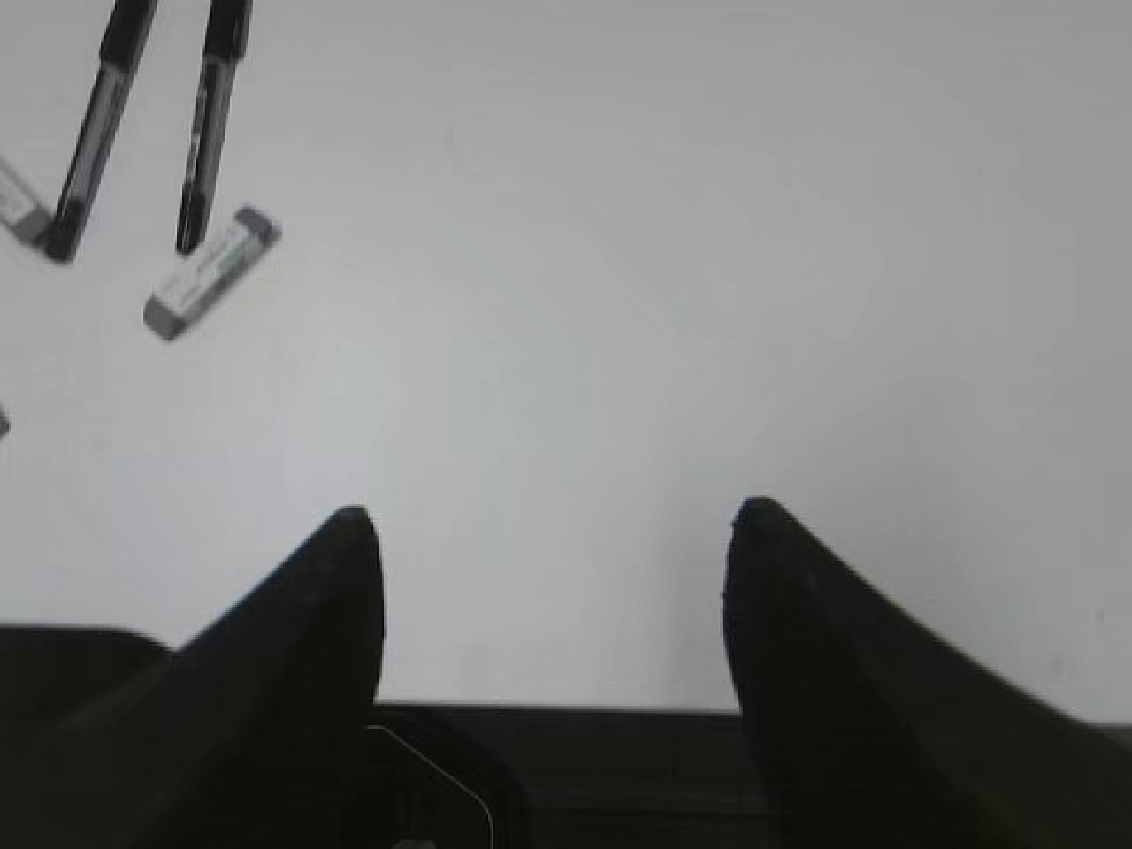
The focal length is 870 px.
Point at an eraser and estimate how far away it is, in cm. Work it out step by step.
Pixel: (218, 264)
Edges: (152, 328), (264, 216)
Size in pixels = sqrt((264 - 152)^2 + (328 - 216)^2) = 158 px
Real size: about 6.1 cm
Depth = focal length * real size / size in pixels = 870 * 6.1 / 158 = 33.6 cm
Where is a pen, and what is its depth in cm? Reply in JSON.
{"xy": [225, 39], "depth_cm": 36.4}
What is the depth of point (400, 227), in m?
0.352
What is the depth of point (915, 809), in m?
0.066
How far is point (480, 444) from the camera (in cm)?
33.2
